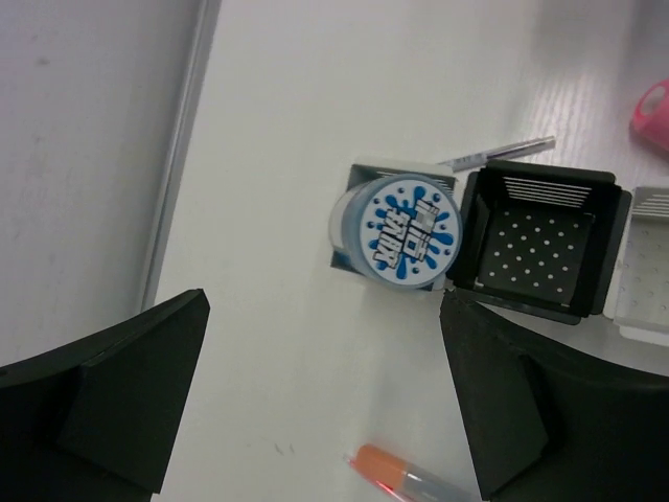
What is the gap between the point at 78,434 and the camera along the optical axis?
78 millimetres

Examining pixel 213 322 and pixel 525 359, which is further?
pixel 213 322

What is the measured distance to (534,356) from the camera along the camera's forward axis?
86mm

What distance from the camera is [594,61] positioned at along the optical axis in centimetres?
31.9

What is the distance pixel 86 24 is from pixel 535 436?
0.547 meters

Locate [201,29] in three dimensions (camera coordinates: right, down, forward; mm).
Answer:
(-176, -284, 520)

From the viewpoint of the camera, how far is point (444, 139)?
36.5 centimetres

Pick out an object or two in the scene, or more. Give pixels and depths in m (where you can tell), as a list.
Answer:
- blue-and-white roll (407, 229): 0.228 m
- orange cap (399, 474): 0.347 m
- black mesh cup (533, 247)

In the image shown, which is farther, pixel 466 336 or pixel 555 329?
pixel 555 329

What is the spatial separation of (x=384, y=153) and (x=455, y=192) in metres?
0.147

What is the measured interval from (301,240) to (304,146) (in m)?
0.098

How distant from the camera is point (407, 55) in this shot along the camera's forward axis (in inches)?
15.23

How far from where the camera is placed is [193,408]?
469 mm

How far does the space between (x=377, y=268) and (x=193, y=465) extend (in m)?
0.382

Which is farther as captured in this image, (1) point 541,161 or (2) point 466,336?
(1) point 541,161

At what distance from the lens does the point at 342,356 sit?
0.394 metres

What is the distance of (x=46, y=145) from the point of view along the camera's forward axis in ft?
1.398

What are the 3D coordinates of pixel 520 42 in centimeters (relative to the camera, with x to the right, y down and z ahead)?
(15.4, -17.7, 34.4)
